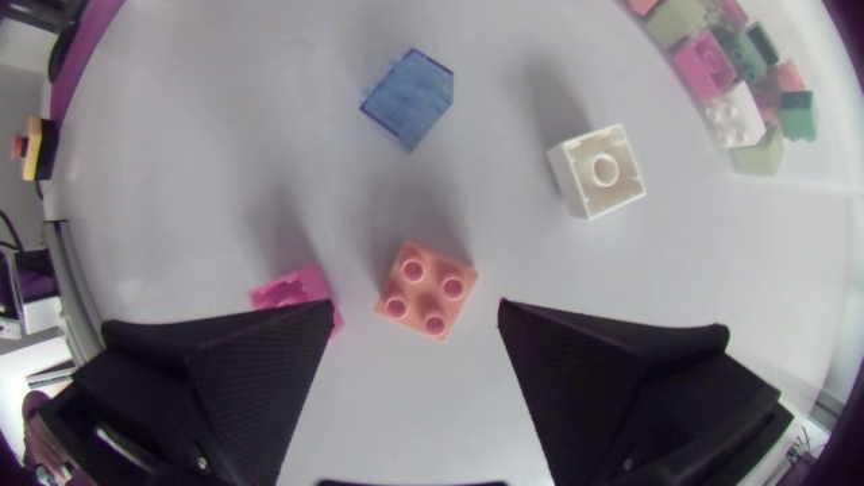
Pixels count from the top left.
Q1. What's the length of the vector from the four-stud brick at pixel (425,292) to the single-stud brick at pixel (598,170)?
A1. About 8.4cm

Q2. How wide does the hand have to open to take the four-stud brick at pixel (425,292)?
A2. About 3.1cm

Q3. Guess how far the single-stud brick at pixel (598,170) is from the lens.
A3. About 10.6cm

